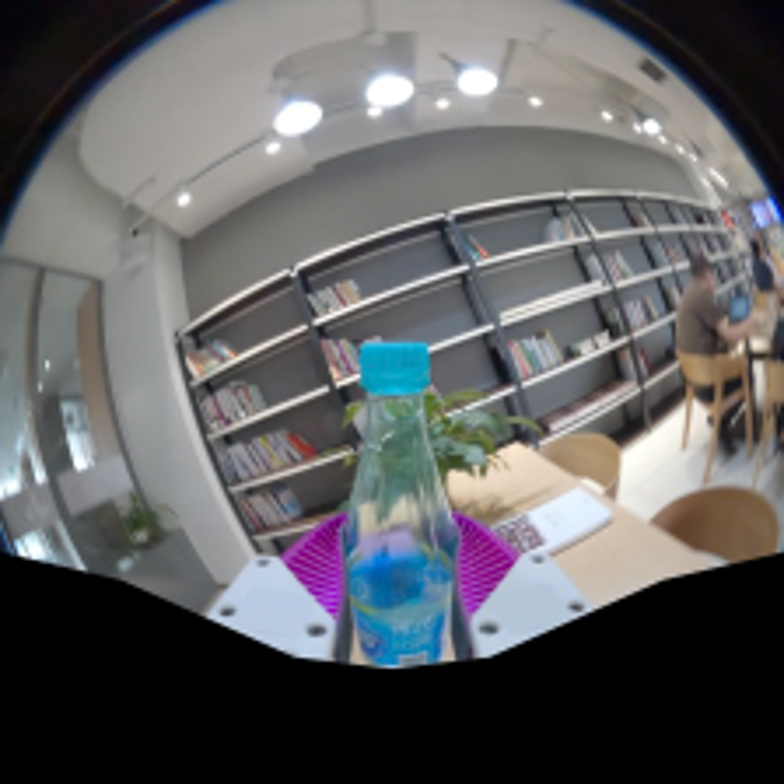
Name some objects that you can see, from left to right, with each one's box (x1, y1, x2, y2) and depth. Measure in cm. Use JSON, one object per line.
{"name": "black bookshelf", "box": [175, 189, 752, 550], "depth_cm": 184.5}
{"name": "wooden chair", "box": [539, 434, 623, 500], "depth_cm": 84.2}

